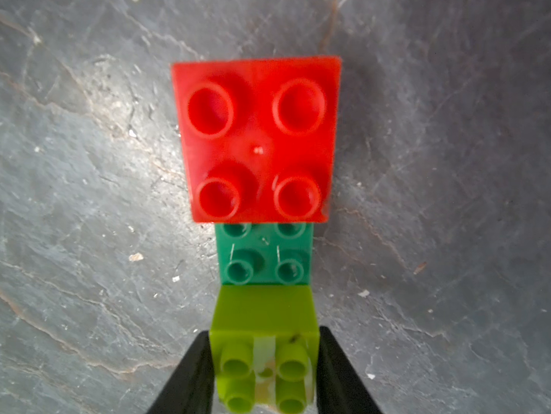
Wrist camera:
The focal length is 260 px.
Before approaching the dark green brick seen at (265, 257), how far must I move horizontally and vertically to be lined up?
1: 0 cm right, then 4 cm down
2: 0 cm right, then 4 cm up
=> 2
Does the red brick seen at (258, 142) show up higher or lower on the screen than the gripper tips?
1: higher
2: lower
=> 1
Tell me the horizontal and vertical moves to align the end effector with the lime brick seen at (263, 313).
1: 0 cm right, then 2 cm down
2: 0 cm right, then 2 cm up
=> 2
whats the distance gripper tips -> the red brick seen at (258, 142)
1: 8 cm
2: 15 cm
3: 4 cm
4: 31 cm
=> 1
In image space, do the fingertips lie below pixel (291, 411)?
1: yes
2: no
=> 2
